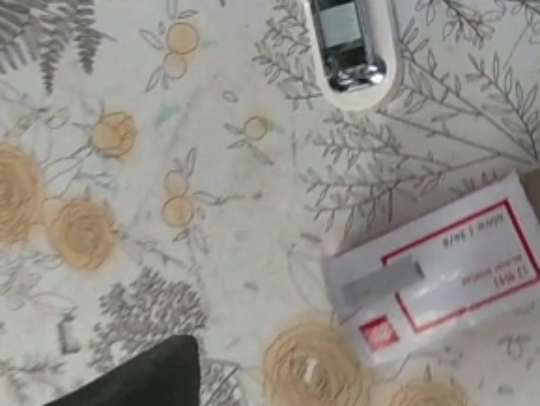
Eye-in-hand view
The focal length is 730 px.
- the spot at column 133, row 223 camera range: 28 cm
- the spot at column 490, row 85 range from camera: 22 cm
- farthest of the spot at column 365, row 395 and the spot at column 62, row 268: The spot at column 62, row 268
- the spot at column 516, row 347 depth value: 22 cm
- lens-to-spot at column 413, row 156 distance: 24 cm
- viewer distance to the spot at column 468, row 36: 23 cm
- the spot at column 133, row 223 ↔ the spot at column 413, row 156 distance: 11 cm
